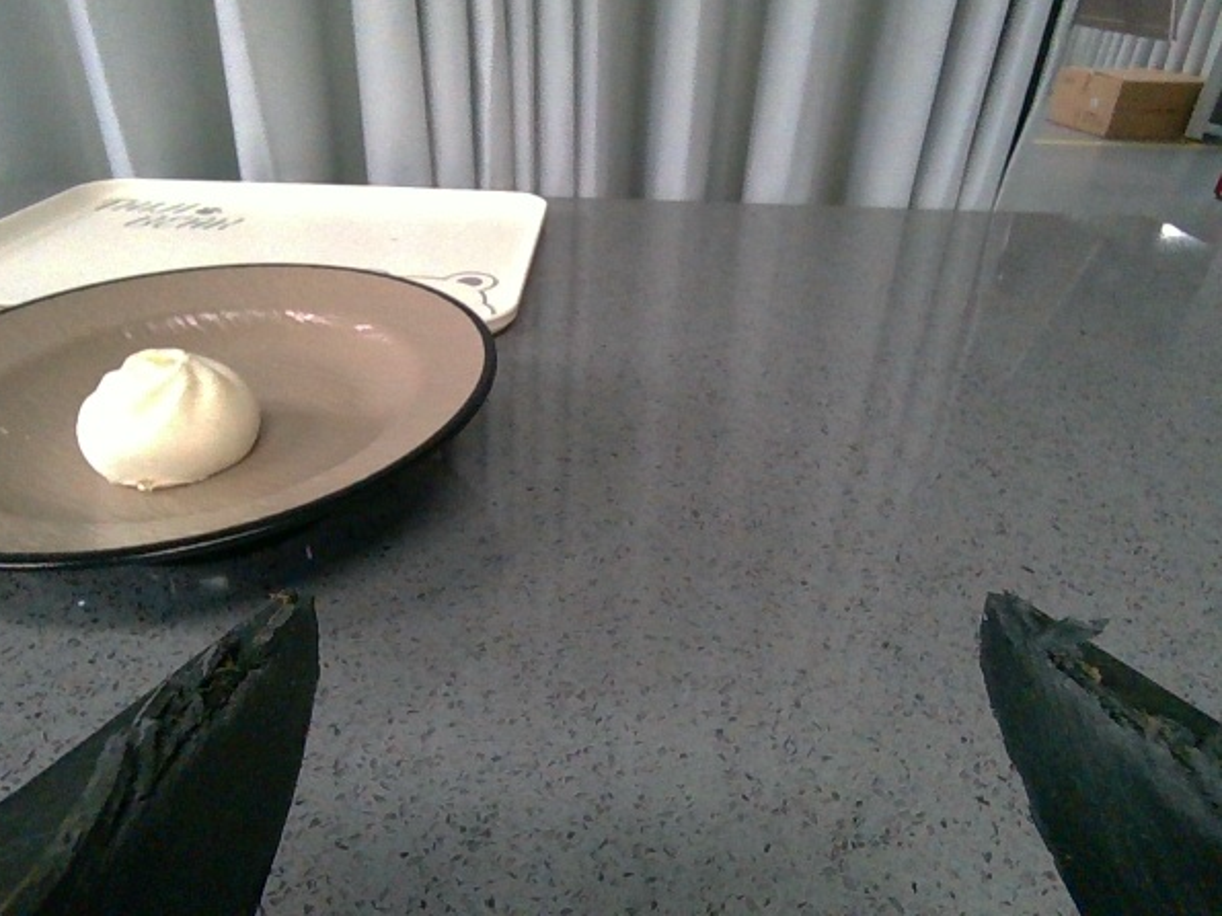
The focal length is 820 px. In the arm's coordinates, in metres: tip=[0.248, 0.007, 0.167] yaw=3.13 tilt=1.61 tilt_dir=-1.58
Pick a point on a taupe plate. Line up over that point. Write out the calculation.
Taupe plate: at (366, 366)
Where the gripper would land: below the image
Gap right in the image ≈ -0.096 m
Gap up in the image ≈ 0.246 m
Image right, in the arm's axes = (cos(yaw), sin(yaw)) = (cos(3.13), sin(3.13)) = (-1.000, 0.012)
Image up, in the arm's axes = (-sin(yaw), cos(yaw)) = (-0.012, -1.000)
Move = gap right × image right + gap up × image up = -0.096 × (-1.000, 0.012) + 0.246 × (-0.012, -1.000) = (0.093, -0.247) m
Target = tip + move = (0.248, 0.007) + (0.093, -0.247) = (0.341, -0.240) m
Length of the move = √(0.093² + (-0.247)²) = 0.264 m
Lined up to begin with (within 0.02 m)? 0.264 ≥ 0.02, so no
